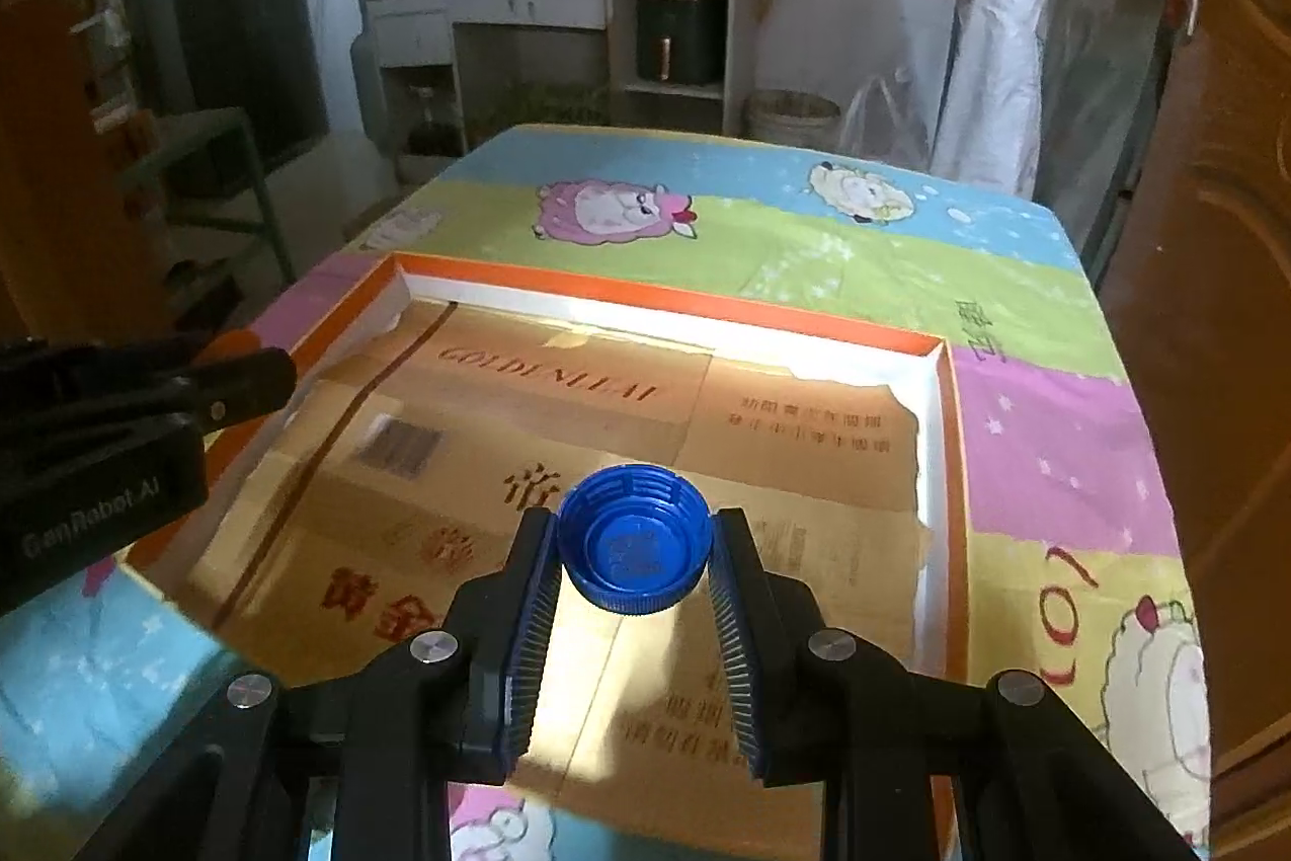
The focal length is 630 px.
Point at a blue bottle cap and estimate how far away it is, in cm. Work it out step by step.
Location: (636, 553)
Opposite edges: (635, 464), (635, 615)
Size in the image = 615 - 464 = 151 px
True size ~ 3.0 cm
Depth = focal length * true size / size in the image = 630 * 3.0 / 151 = 12.5 cm
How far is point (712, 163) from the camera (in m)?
0.505
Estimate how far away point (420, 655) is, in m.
0.071
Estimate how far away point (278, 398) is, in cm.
16.2
